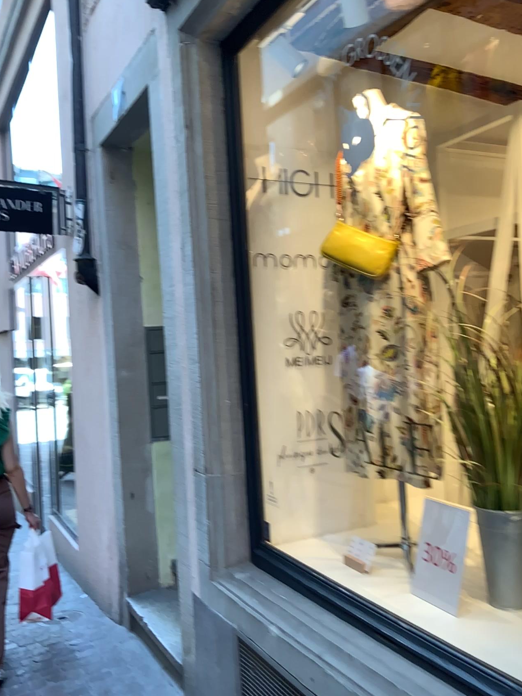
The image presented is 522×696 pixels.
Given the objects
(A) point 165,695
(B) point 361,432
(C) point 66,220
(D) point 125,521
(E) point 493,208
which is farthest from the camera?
(C) point 66,220

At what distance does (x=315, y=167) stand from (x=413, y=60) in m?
0.91

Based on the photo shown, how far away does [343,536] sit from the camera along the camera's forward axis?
8.83 ft

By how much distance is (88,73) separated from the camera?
3.89 meters

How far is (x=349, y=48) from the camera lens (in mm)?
2339

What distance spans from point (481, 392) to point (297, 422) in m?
0.90

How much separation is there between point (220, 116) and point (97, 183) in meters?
1.45

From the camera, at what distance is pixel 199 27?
7.83 feet

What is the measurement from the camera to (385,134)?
7.42 feet

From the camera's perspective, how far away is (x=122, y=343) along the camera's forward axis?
3770 mm

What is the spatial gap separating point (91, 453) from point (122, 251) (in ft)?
4.32

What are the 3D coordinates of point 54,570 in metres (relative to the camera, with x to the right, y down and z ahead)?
(-1.14, 1.23, 3.65)

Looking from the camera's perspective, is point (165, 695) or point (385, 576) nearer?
point (385, 576)

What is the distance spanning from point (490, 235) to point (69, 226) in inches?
109

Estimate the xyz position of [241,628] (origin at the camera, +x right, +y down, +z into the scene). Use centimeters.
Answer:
(-7, 96, 225)

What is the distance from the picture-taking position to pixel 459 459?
2.21 metres

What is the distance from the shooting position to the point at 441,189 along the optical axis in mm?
3422

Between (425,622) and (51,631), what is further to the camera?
(51,631)

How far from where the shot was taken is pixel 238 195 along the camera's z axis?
258 centimetres

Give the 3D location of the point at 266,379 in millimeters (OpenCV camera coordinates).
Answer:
(22, 129, 2650)

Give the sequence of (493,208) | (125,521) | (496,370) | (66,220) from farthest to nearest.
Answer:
(66,220) > (125,521) > (493,208) > (496,370)

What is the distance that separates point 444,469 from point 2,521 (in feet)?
7.58
